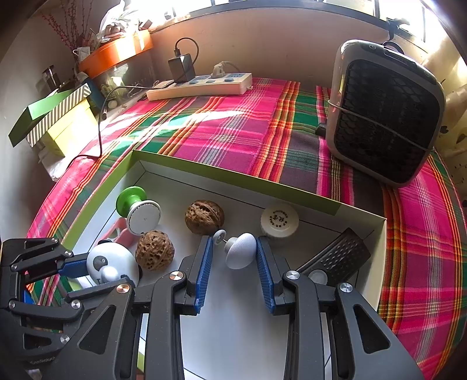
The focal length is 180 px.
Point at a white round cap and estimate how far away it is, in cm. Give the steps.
Pixel: (279, 219)
Opposite edges: (260, 222), (299, 219)
Apparent size = √((299 - 260)² + (222 - 219)²) = 39 px
True size ≈ 2.7 cm
Depth = focal length × true size / apparent size = 180 × 2.7 / 39 = 12.5 cm
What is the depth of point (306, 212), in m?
0.121
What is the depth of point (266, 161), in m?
0.182
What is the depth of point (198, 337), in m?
0.094
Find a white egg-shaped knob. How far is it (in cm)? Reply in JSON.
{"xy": [240, 250], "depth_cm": 10.5}
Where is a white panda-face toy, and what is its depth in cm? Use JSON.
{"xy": [109, 262], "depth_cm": 10.3}
